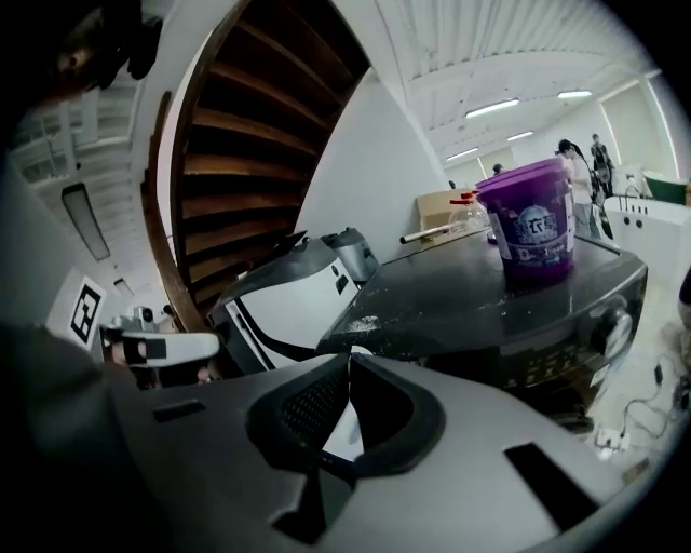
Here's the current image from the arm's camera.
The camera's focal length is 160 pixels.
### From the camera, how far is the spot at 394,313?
about 300 millimeters

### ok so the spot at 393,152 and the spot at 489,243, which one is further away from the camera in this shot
the spot at 393,152

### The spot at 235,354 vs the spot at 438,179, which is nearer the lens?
the spot at 235,354

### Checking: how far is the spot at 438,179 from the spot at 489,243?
about 1213 millimeters

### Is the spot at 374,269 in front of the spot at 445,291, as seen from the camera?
no

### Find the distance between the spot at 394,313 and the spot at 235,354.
about 783 millimeters

